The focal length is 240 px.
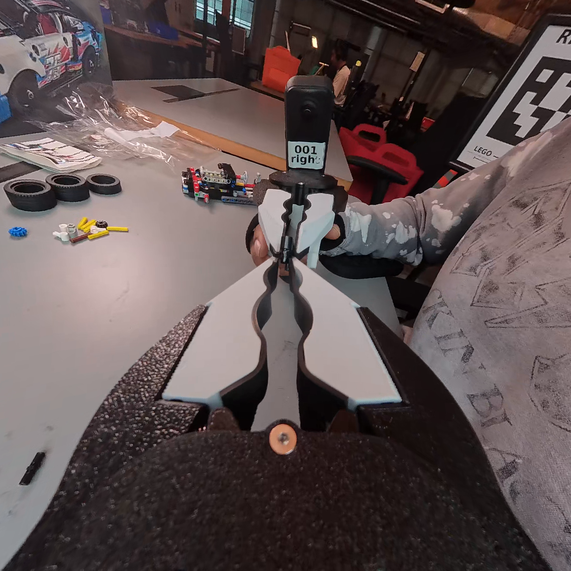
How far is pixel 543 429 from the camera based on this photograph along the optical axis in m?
0.16

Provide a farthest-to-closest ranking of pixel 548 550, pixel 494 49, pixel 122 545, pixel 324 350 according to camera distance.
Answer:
1. pixel 494 49
2. pixel 548 550
3. pixel 324 350
4. pixel 122 545

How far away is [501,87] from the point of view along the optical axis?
1.845 feet

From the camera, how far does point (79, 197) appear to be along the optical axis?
338 mm

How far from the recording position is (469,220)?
1.111ft

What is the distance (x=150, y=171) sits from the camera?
1.514 ft

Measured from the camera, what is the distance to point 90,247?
28.8cm

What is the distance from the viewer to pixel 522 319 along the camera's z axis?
0.634 feet

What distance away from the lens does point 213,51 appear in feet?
11.55

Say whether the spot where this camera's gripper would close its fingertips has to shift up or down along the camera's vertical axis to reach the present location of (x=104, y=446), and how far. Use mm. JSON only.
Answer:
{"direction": "down", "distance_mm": 51}

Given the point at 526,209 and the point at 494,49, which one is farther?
the point at 494,49

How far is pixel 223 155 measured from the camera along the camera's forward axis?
24.57 inches

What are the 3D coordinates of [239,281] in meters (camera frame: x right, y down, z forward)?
(-0.021, -0.002, 0.111)

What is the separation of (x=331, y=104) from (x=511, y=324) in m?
0.25

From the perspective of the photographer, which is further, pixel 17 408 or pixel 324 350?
pixel 17 408

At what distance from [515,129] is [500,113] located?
5.4cm

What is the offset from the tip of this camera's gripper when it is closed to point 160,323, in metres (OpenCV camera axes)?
(-0.127, 0.053, 0.091)

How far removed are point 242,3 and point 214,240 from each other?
5.91 metres

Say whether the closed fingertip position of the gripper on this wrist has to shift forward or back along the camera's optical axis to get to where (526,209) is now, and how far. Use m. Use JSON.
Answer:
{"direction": "forward", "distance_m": 0.079}

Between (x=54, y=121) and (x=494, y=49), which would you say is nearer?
(x=54, y=121)

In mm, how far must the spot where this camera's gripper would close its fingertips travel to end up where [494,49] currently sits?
6895

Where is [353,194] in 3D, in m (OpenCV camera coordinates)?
(0.292, -0.392, 1.029)

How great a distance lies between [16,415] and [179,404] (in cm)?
19.7

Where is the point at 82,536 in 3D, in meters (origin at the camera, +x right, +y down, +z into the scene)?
(-0.033, 0.041, 0.039)

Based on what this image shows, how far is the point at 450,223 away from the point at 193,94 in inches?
40.29

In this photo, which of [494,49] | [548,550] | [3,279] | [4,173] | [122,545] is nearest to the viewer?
[122,545]

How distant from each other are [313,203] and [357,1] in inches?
256.21
